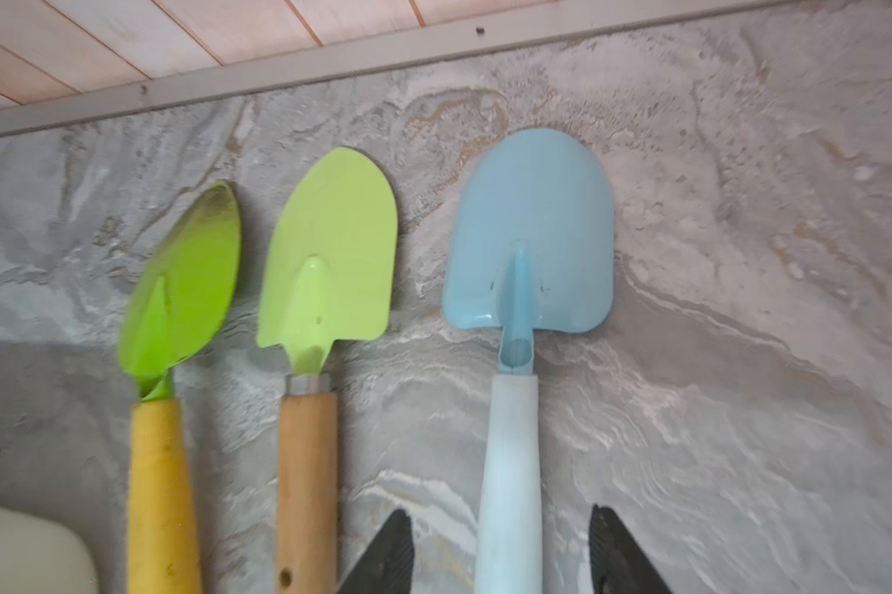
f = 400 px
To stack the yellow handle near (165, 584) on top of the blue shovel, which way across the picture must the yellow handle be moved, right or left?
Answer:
right
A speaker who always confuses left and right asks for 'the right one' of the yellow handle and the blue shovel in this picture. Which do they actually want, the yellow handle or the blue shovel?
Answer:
the yellow handle
